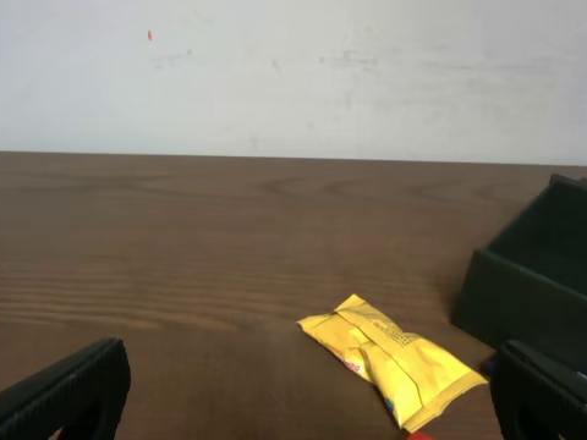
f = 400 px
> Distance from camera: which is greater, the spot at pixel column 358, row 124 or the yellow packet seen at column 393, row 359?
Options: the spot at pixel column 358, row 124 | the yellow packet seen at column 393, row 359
the spot at pixel column 358, row 124
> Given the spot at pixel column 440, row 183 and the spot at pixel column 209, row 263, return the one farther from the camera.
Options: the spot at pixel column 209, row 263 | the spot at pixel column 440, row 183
the spot at pixel column 440, row 183
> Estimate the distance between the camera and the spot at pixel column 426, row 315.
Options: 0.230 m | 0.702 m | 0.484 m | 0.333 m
0.333 m
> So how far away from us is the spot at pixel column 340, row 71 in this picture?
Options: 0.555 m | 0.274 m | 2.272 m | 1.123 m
0.555 m
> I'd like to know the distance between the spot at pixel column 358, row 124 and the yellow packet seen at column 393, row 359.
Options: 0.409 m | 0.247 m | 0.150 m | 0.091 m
0.409 m
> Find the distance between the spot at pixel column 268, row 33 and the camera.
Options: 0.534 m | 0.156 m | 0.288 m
0.534 m
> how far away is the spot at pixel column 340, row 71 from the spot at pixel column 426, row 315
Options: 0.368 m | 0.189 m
0.368 m
